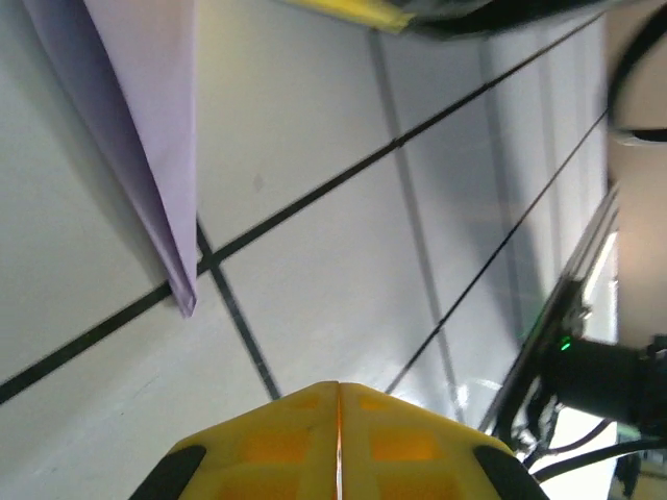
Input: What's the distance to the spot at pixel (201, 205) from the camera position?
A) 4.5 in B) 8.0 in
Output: A
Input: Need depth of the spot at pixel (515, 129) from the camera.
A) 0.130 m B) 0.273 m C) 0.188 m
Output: B
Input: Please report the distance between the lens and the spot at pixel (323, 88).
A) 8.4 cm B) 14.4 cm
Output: B
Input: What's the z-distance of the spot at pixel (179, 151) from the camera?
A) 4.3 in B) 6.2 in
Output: A
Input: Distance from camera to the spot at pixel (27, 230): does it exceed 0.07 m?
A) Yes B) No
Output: A
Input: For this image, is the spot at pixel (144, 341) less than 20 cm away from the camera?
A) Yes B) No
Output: A
